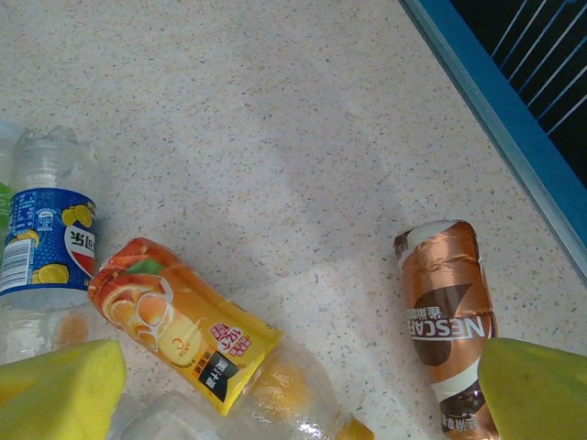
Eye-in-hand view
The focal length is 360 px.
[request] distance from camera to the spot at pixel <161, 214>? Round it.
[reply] roughly 0.32 meters
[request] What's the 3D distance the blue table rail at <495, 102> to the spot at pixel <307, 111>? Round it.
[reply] roughly 0.21 meters
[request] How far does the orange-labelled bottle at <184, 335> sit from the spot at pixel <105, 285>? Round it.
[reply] roughly 0.06 meters
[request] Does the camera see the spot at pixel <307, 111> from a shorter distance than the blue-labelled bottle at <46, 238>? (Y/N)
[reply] N
